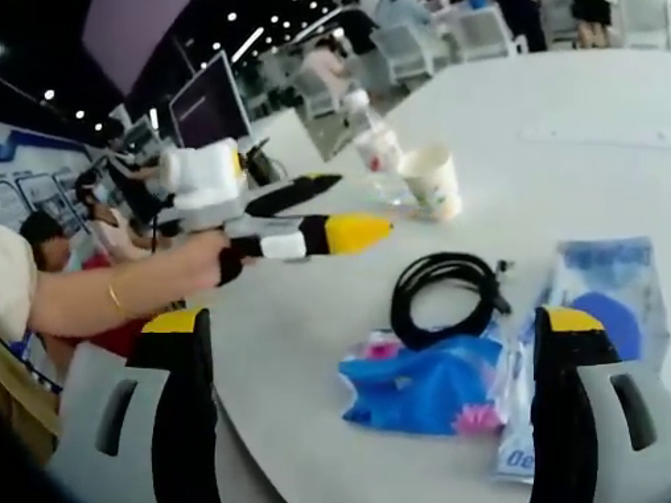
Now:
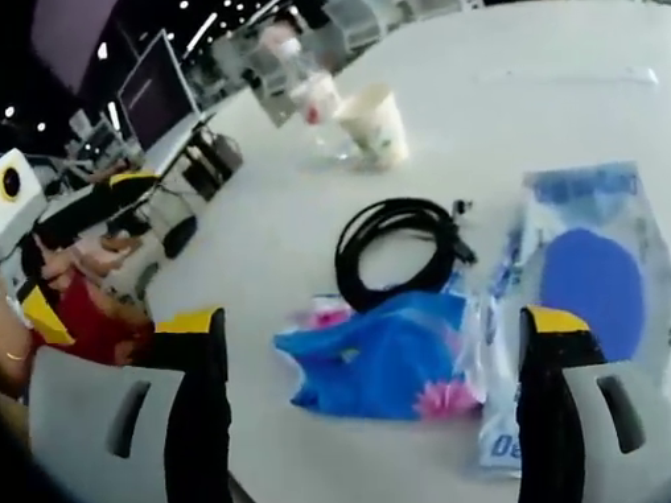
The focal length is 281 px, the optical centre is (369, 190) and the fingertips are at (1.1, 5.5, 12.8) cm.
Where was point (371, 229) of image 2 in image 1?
[423, 276]
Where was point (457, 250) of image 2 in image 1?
[497, 303]
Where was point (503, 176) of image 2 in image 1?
[540, 237]
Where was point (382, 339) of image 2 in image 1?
[432, 372]
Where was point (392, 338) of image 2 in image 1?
[441, 371]
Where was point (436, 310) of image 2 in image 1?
[478, 351]
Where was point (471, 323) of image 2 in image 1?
[504, 363]
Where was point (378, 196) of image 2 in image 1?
[432, 247]
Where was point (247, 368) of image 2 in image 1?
[305, 387]
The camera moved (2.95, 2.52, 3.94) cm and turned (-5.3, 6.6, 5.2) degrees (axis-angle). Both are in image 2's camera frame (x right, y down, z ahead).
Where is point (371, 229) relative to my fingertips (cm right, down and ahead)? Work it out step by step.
In image 1: (423, 276)
Lens distortion: too large to triangulate
Depth by eye ~ 25.0 cm
Right of the camera = (x - centre x) * depth / focal length = (371 - 369) * 25.0 / 281 = 0.2 cm
Down from the camera = (y - centre y) * depth / focal length = (229 - 190) * 25.0 / 281 = 3.5 cm
Offset = (right, down, depth) - fingertips = (0.2, 3.5, 25.0) - (1.1, 5.5, 12.8) = (-0.9, -2.0, 12.2) cm
Between the fingers? no
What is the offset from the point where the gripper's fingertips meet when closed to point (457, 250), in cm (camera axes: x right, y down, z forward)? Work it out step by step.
In image 1: (497, 303)
Lens distortion: too large to triangulate
Depth by eye ~ 18.7 cm
Right of the camera ~ 6.2 cm
Down from the camera ~ 4.2 cm
Offset = (right, down, depth) - fingertips = (6.2, 4.2, 18.7) - (1.1, 5.5, 12.8) = (5.1, -1.3, 5.9) cm
Between the fingers? no
